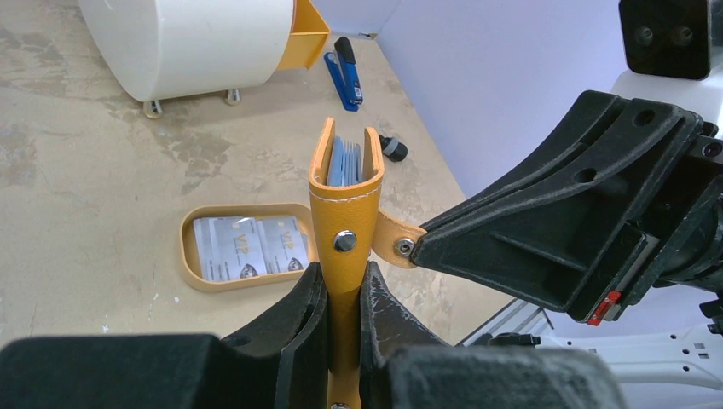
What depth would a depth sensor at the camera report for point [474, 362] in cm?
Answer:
roughly 3.2 cm
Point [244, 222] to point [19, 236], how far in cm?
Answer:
roughly 22.5 cm
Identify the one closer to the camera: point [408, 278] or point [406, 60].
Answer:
point [408, 278]
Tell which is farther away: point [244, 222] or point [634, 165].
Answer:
point [244, 222]
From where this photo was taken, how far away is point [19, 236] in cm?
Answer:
roughly 37.2 cm
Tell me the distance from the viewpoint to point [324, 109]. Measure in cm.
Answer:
roughly 71.0 cm
